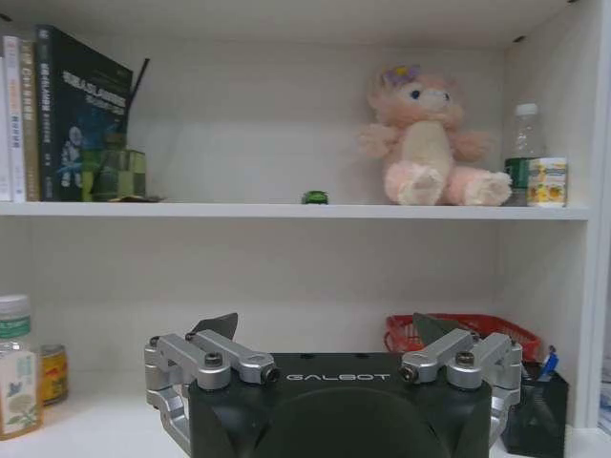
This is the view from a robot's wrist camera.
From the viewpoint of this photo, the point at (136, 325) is seventy-seven centimetres away.
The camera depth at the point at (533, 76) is sixty-nine centimetres.
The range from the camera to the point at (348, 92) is seventy-six centimetres.
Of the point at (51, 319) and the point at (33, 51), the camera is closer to the point at (33, 51).
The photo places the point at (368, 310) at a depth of eighty centimetres.
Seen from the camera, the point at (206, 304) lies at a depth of seventy-seven centimetres.
